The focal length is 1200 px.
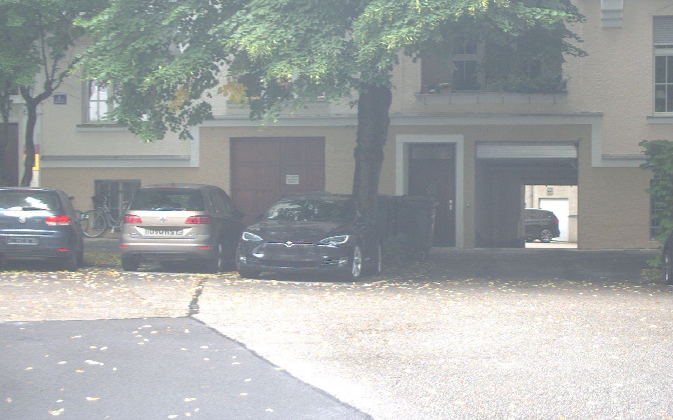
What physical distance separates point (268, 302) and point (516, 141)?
1526 cm

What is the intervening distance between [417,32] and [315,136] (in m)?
13.7

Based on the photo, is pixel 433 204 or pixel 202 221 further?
pixel 433 204

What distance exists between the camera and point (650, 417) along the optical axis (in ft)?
25.7

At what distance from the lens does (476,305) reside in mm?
14822

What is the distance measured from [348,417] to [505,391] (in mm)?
1488

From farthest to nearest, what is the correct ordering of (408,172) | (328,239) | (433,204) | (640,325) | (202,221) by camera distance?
1. (408,172)
2. (433,204)
3. (202,221)
4. (328,239)
5. (640,325)

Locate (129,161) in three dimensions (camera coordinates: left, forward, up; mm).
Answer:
(5244, 30754, 1139)

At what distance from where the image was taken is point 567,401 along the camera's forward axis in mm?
8380

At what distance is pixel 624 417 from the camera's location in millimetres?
7805

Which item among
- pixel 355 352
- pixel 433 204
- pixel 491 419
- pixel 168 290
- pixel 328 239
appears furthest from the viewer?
pixel 433 204

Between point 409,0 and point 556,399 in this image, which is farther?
point 409,0

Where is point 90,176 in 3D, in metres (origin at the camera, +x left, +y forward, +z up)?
(6.30, 31.01, 0.76)

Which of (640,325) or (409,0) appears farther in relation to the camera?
(409,0)

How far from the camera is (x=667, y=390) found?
881 centimetres

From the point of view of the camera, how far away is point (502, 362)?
32.7 ft

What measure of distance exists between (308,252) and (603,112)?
1231cm

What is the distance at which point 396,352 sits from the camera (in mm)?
10642

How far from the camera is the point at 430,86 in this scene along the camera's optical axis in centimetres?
2951

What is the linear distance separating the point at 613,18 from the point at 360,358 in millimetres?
20186

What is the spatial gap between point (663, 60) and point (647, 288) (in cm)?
1078

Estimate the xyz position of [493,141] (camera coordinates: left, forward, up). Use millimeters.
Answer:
(-3872, 29226, 1561)

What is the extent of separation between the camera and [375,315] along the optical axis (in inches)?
538
